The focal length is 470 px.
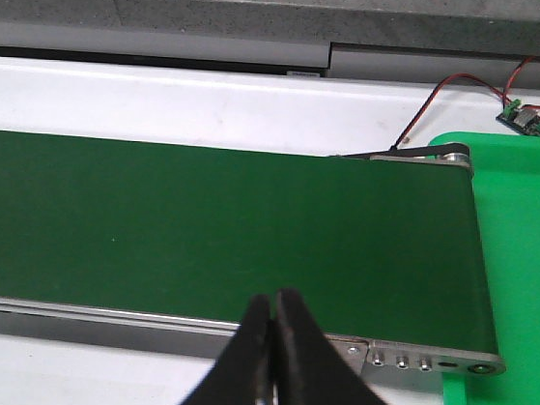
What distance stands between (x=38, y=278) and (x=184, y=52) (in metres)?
0.326

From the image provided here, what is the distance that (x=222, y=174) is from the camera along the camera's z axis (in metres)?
0.374

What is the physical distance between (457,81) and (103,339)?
44.2cm

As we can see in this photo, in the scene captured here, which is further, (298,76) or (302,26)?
(298,76)

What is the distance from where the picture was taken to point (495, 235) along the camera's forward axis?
41.1 centimetres

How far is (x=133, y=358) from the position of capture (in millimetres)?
355

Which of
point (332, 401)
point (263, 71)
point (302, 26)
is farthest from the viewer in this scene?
point (263, 71)

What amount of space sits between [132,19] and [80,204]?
0.807 feet

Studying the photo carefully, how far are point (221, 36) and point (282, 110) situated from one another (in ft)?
0.336

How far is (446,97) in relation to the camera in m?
0.522

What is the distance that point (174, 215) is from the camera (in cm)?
35.2

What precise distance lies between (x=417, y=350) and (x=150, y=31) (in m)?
0.422

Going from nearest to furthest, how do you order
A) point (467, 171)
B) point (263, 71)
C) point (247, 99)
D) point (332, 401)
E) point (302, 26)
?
point (332, 401)
point (467, 171)
point (302, 26)
point (247, 99)
point (263, 71)

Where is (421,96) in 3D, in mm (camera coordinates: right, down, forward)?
(166, -117, 524)

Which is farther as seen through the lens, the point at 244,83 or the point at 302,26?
the point at 244,83

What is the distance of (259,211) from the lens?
0.353 m

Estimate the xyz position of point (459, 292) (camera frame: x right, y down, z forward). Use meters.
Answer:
(0.123, 0.058, 0.310)

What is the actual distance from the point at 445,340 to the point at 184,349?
0.179 metres

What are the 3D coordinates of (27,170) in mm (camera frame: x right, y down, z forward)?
(-192, -25, 379)

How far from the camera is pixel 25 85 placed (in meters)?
0.546

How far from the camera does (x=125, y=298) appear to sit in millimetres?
313

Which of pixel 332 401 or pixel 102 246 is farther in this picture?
pixel 102 246

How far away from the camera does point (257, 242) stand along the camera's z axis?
337mm
